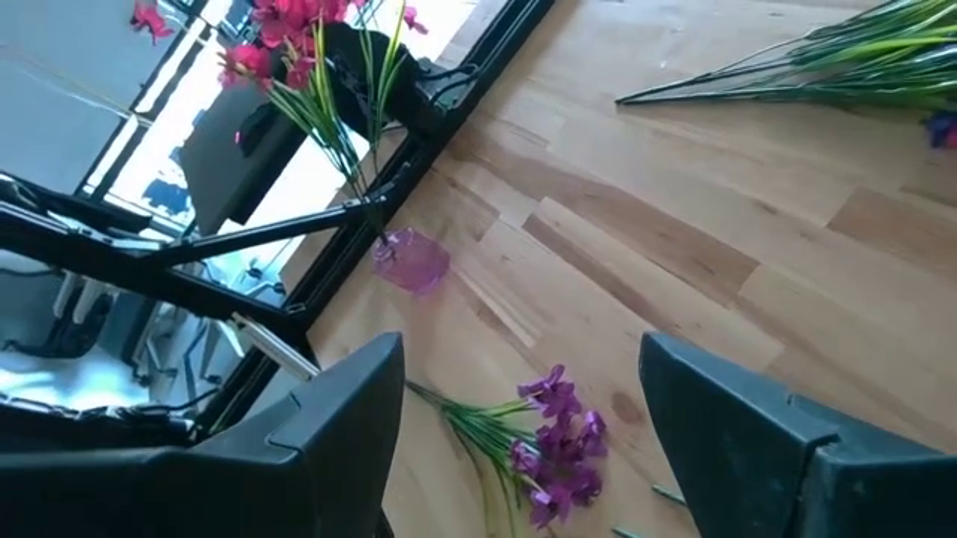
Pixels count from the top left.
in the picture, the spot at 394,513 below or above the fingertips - below
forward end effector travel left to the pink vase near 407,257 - 417 mm
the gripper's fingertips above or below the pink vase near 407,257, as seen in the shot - below
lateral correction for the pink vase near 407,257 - left
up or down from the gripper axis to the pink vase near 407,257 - down
